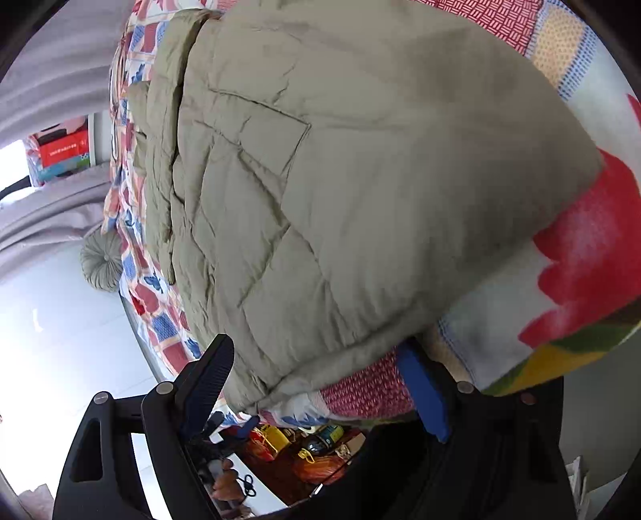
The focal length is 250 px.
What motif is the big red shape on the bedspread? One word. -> Floral
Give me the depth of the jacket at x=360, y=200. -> 8.6 cm.
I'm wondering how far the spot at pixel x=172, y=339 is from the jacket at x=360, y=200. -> 88.8 cm.
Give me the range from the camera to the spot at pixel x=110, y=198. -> 76.7 cm.
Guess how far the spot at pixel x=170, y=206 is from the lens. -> 33.3 cm.
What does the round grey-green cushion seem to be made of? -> Soft pleated fabric
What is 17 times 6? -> 17 times 6 is 102.
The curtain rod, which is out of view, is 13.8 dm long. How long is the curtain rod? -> The curtain rod is 13.8 dm long.
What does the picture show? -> A puffy olive-grey garment lies on a colourful patterned bedspread, with black gripper parts in front and a pale floor, grey curtains and assorted items around it.
